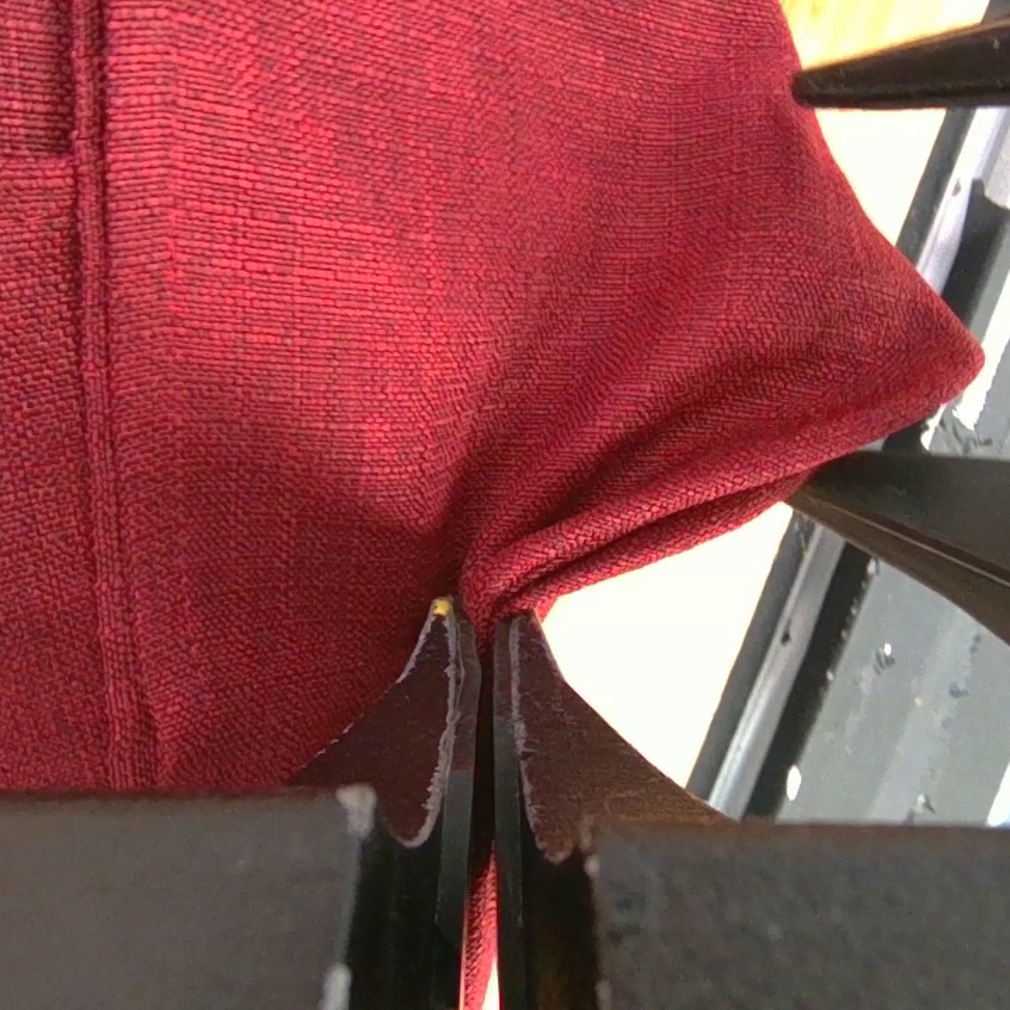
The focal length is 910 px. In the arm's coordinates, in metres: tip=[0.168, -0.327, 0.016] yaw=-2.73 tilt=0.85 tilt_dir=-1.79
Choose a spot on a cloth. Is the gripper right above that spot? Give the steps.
Cloth: pixel (164, 331)
Going straight down, the gripper lands at: (463, 616)
Error right in the image ≈ -0.048 m
Error up in the image ≈ 0.048 m
Image right, in the arm's axes = (cos(yaw), sin(yaw)) = (cos(-2.73), sin(-2.73)) = (-0.916, -0.400)
Image up, in the arm's axes = (-sin(yaw), cos(yaw)) = (0.400, -0.916)
Move = error right * image right + error up * image up = -0.048 * (-0.916, -0.400) + 0.048 * (0.400, -0.916) = (0.063, -0.025) m
New position = tip + move = (0.168, -0.327) + (0.063, -0.025) = (0.231, -0.352) m
Length of the move = sqrt(0.063^2 + (-0.025)^2) = 0.068 m
Lined up (within 0.02 m)? 0.068 >= 0.02, so no
